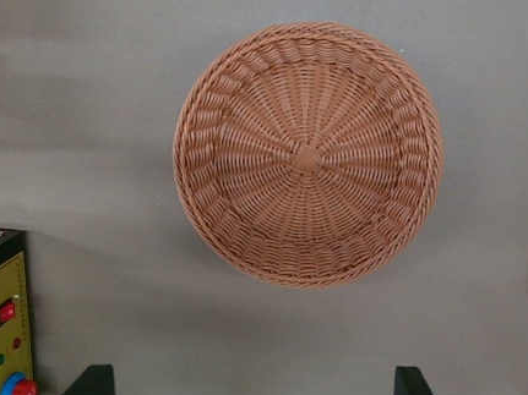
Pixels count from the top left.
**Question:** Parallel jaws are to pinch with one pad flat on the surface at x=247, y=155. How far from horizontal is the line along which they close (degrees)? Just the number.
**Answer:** 89

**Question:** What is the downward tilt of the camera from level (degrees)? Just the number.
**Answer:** 74

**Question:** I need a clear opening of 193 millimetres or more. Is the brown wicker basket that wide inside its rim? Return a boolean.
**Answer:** True

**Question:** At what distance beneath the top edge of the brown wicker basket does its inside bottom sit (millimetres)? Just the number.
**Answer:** 45

